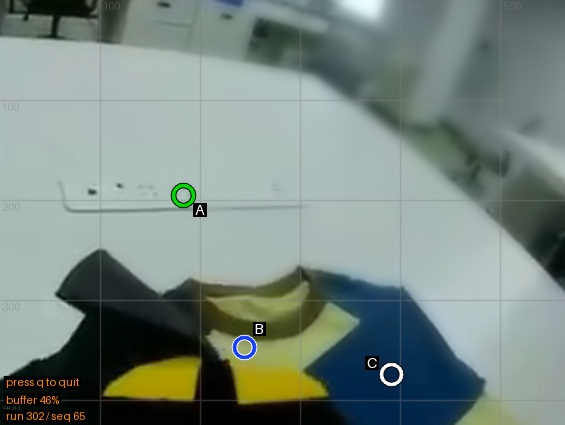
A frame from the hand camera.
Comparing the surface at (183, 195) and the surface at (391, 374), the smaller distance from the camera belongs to the surface at (391, 374).
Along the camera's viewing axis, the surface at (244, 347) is 29.6 centimetres out.
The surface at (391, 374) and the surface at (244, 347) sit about 13.4 centimetres from each other.
